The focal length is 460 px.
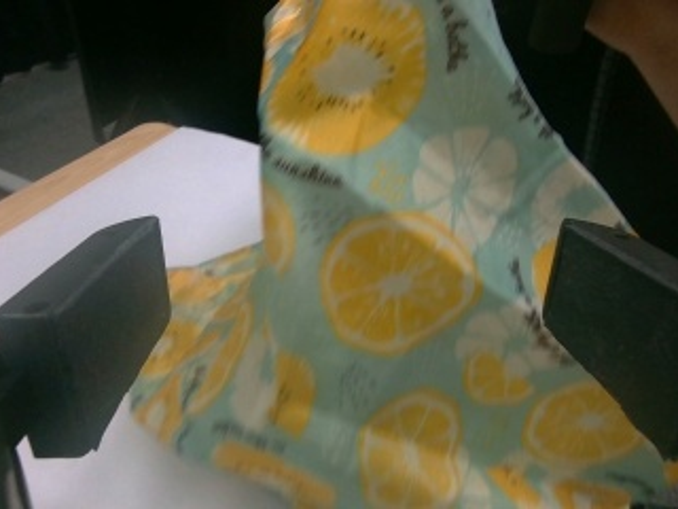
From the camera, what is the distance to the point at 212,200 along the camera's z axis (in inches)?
18.48

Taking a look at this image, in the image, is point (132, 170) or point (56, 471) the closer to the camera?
point (56, 471)

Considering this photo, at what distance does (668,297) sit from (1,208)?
54.6 centimetres

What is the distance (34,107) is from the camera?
76.60 inches

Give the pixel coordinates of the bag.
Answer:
[386, 264]

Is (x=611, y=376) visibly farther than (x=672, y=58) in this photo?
No

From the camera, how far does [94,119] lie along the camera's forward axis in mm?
1428

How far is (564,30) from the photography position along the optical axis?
8.85 inches

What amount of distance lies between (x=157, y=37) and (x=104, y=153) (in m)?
1.03

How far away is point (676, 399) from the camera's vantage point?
6.9 cm

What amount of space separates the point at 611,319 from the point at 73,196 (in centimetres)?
48.7

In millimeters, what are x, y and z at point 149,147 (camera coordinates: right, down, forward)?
(-225, -127, 537)

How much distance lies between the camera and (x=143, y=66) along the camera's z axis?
141.2cm

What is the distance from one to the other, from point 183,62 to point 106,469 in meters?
1.41

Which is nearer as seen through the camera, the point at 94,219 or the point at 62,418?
the point at 62,418

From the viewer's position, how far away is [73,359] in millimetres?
65

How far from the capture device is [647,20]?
220mm

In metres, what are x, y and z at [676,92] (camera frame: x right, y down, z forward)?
(0.171, -0.082, 0.235)
